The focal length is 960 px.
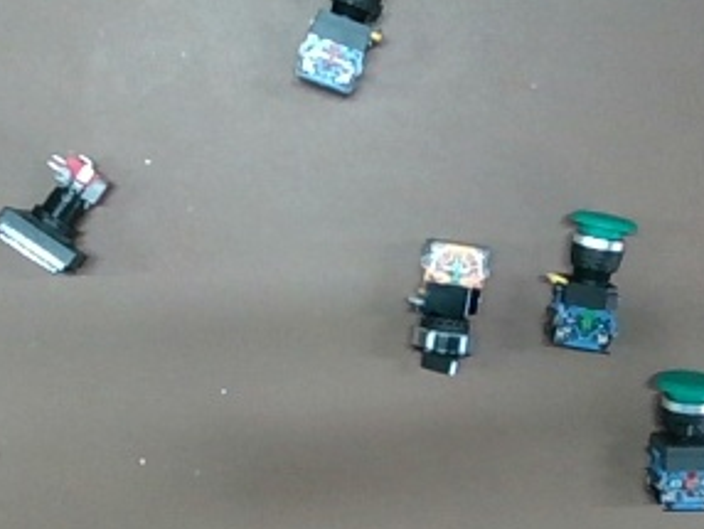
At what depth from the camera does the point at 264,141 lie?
22.02 inches

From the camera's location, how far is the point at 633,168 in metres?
0.565

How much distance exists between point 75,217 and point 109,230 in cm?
2.2

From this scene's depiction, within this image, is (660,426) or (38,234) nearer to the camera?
(38,234)

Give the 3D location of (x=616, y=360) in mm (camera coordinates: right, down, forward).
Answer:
(158, 58, 577)

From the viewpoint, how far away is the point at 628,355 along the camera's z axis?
57.7 cm

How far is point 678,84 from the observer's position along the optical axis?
0.560 metres

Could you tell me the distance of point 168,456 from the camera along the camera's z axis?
0.579 metres

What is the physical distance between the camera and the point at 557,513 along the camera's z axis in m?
0.587

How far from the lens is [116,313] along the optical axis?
56.8cm

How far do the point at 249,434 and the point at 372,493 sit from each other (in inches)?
3.29

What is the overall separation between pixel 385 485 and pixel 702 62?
31.2cm

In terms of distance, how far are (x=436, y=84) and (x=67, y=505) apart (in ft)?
1.116

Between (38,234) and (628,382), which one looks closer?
(38,234)

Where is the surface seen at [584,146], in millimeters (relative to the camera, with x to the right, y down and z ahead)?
(135, -69, 563)

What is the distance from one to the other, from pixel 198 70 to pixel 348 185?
0.111 meters

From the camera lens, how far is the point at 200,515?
583mm

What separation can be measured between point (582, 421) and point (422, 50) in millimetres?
242

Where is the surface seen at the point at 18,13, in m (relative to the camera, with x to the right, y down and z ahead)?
(-0.195, -0.147, 0.549)

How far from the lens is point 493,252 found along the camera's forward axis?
56.9 centimetres
